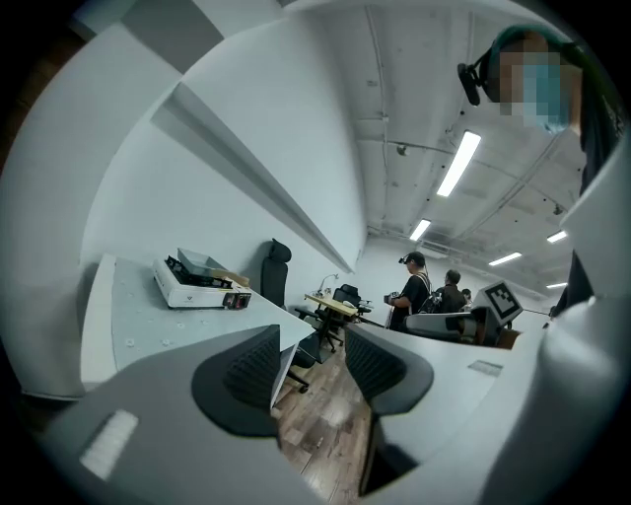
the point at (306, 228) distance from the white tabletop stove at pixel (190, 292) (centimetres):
143
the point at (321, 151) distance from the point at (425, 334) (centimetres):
152
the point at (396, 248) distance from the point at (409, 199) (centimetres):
201
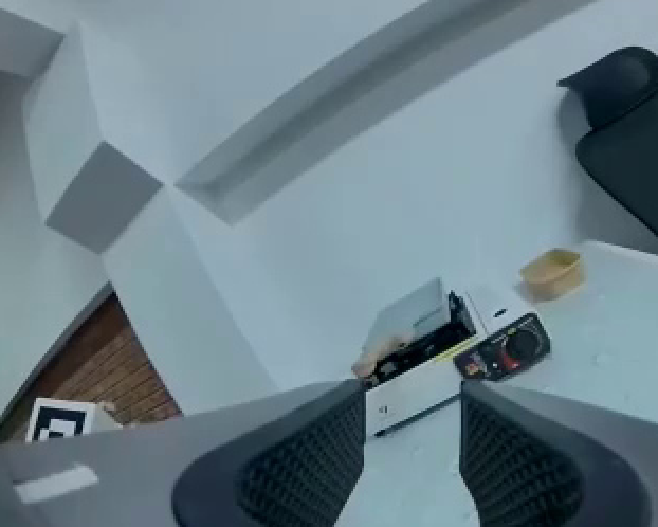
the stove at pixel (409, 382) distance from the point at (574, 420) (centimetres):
42
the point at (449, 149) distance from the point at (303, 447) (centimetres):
84
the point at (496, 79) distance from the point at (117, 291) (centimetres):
132
